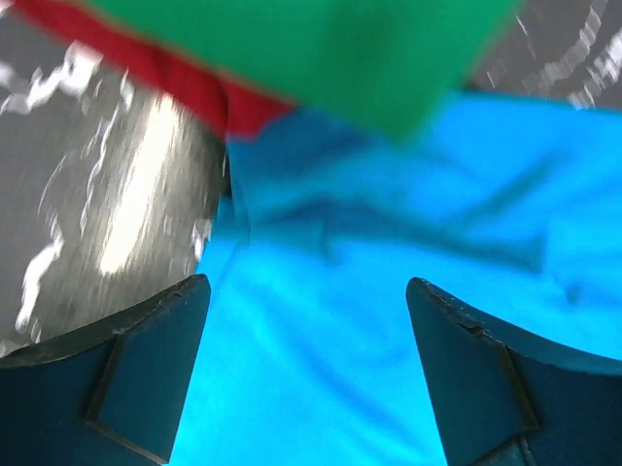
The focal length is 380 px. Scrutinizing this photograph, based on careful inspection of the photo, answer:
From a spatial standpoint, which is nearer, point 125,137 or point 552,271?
point 125,137

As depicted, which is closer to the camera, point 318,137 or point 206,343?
point 318,137

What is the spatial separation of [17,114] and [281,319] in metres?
0.15

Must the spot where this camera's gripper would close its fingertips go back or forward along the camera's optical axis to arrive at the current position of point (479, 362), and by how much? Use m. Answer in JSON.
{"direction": "back", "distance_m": 0.061}

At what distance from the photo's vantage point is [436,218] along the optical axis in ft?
0.61

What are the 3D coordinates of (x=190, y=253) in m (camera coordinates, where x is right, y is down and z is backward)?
(-0.059, 0.008, -0.182)

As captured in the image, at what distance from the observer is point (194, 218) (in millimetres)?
175

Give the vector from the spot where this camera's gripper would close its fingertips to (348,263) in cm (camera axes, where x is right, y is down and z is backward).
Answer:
(2.0, -0.6, -4.1)

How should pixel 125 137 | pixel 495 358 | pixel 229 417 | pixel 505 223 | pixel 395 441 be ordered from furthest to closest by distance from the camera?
1. pixel 395 441
2. pixel 229 417
3. pixel 505 223
4. pixel 125 137
5. pixel 495 358

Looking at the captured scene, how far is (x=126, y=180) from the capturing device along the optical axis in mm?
163

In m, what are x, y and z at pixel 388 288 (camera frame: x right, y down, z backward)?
(0.040, 0.027, -0.199)

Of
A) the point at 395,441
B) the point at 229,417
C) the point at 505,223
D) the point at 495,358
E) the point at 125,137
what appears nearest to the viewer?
the point at 495,358

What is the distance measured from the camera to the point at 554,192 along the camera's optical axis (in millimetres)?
186

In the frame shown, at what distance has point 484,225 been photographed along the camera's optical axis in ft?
0.63

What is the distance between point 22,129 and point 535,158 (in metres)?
0.22

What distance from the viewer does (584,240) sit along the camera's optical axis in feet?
0.67

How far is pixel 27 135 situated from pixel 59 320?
0.09 metres

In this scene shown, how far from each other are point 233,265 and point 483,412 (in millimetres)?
129

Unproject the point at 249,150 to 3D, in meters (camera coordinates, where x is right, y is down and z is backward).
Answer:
(-0.027, -0.036, -0.161)

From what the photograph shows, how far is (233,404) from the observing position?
0.742ft

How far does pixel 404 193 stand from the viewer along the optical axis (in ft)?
0.59

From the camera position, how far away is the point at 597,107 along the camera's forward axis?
6.81 inches

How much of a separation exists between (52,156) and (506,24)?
7.69 inches

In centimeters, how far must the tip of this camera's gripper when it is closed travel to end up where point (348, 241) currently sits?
4.5

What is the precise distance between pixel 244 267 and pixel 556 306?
182 millimetres

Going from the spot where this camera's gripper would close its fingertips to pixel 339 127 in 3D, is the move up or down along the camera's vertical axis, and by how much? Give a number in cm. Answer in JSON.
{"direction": "up", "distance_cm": 6.5}

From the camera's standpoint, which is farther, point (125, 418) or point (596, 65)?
point (596, 65)
